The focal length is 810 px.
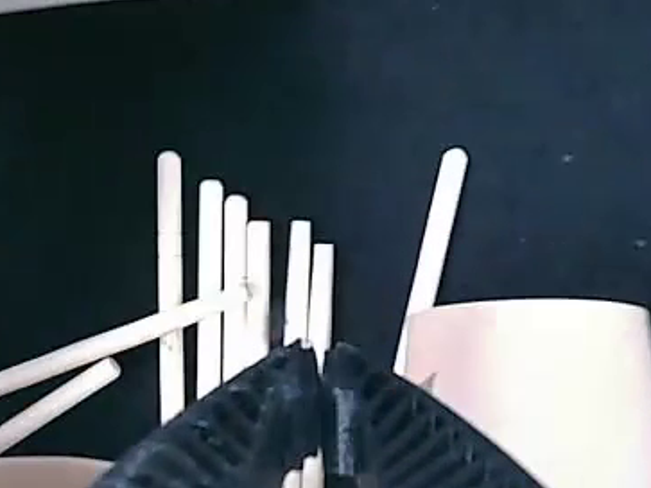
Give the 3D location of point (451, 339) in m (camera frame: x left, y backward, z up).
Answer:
(-0.026, -0.164, -0.020)

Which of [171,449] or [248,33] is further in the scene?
[248,33]

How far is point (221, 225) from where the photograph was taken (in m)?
0.209

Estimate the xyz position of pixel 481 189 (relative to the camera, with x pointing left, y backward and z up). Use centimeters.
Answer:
(-4.0, -20.6, 1.4)

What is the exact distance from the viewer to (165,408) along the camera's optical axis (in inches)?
8.23

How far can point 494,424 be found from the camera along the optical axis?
6.12 inches

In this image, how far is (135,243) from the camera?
0.689 feet

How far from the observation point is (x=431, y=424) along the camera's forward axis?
0.114 metres

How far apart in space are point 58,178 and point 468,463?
143 mm

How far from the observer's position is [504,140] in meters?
0.205

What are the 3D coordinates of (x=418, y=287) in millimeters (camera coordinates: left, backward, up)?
(-24, -205, -11)

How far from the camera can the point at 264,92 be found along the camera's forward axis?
20.8 centimetres

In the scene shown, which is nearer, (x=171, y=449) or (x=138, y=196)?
(x=171, y=449)

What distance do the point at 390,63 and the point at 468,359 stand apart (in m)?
0.084

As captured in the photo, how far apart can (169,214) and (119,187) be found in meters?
0.014

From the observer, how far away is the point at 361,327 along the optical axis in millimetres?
207

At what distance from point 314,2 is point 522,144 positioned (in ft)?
0.209

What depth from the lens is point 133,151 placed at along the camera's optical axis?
210mm

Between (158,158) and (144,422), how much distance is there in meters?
0.067

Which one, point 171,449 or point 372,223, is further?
point 372,223

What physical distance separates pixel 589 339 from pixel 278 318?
8.2cm
